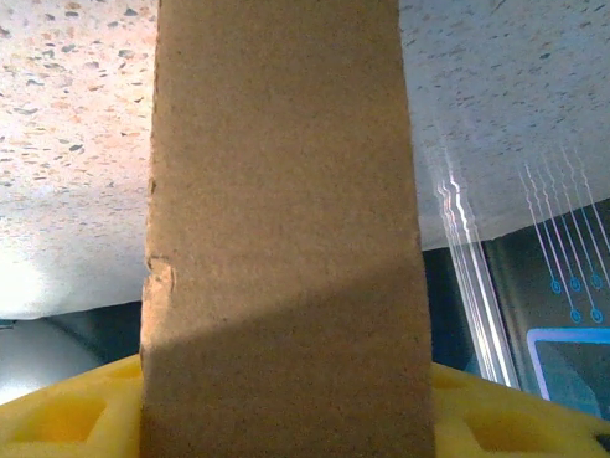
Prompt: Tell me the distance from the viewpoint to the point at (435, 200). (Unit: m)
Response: Somewhere near 0.346m.

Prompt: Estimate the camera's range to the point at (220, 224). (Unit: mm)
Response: I'd estimate 69mm.

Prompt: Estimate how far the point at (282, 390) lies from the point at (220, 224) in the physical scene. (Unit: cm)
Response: About 2.4cm, straight-line.

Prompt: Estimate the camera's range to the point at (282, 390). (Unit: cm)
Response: Looks like 6.6cm.

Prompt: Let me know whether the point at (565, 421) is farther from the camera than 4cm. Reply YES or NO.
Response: YES.

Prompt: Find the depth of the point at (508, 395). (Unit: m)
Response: Estimated at 0.074m.

